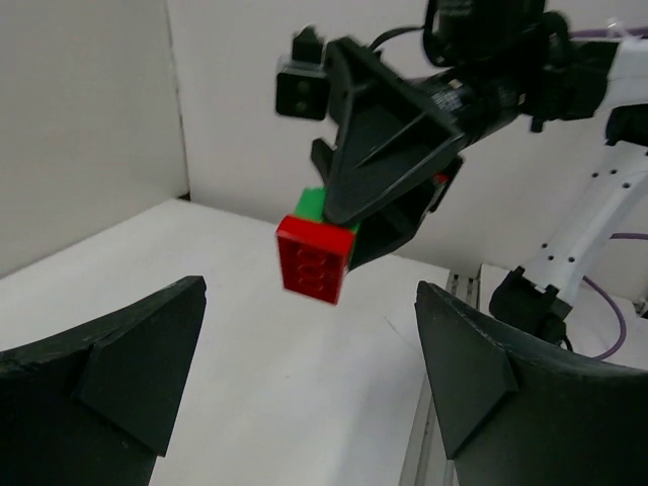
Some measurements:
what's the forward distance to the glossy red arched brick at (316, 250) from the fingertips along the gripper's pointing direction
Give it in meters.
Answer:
Looks like 0.028 meters.
